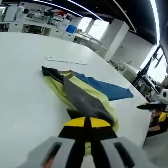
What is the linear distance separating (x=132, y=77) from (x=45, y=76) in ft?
8.539

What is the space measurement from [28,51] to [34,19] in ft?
13.025

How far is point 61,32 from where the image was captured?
1.963 metres

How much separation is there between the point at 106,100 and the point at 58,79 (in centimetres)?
20.3

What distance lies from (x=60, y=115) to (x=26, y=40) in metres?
0.651

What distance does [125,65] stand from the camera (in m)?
2.153

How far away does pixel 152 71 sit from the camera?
307.4 centimetres

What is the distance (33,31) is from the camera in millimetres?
2190

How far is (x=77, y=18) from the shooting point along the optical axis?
19.301 ft

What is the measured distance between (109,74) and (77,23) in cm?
749.2

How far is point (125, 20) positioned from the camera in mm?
3060

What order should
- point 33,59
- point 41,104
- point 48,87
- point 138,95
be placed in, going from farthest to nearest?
point 138,95
point 33,59
point 48,87
point 41,104

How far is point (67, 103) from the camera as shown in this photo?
0.247 meters

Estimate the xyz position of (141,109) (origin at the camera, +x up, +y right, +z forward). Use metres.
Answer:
(-0.175, 0.376, 0.436)

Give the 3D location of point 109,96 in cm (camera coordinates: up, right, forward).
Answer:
(-5.9, 12.3, 38.8)

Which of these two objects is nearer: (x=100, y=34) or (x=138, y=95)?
(x=138, y=95)

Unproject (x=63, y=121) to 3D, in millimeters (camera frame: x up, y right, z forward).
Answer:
(-99, -54, 199)

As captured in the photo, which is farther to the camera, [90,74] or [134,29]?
[134,29]

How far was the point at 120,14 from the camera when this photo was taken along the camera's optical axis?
280.1cm

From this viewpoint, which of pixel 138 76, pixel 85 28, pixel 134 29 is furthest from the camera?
pixel 85 28

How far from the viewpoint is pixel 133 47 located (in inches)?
160.32

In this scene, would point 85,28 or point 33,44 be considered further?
point 85,28

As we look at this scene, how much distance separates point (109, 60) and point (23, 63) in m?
5.028
